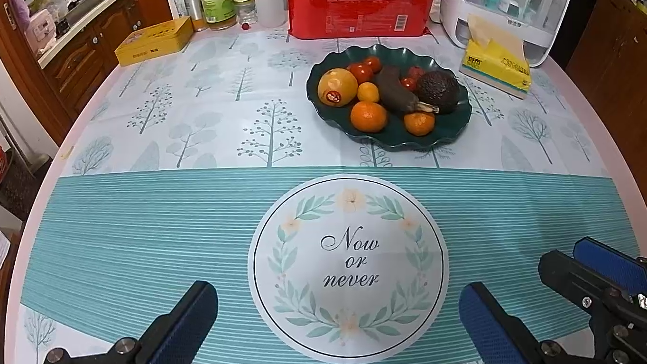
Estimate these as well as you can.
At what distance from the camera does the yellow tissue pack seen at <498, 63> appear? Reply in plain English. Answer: Measured from the camera, the yellow tissue pack seen at <498, 63> is 41.1 centimeters away.
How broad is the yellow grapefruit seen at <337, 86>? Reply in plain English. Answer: The width of the yellow grapefruit seen at <337, 86> is 5.3 centimeters.
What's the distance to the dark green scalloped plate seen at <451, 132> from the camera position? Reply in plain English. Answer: The range from the camera to the dark green scalloped plate seen at <451, 132> is 35.3 centimeters.
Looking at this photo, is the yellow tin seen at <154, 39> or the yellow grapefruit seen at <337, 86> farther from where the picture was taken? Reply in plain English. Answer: For the yellow tin seen at <154, 39> versus the yellow grapefruit seen at <337, 86>, the deeper object is the yellow tin.
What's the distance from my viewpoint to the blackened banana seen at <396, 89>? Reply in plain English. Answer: The camera sees the blackened banana seen at <396, 89> at a depth of 34.5 centimeters.
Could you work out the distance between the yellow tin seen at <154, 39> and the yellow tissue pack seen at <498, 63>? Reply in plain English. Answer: The estimated distance from the yellow tissue pack seen at <498, 63> to the yellow tin seen at <154, 39> is 69.1 centimeters.
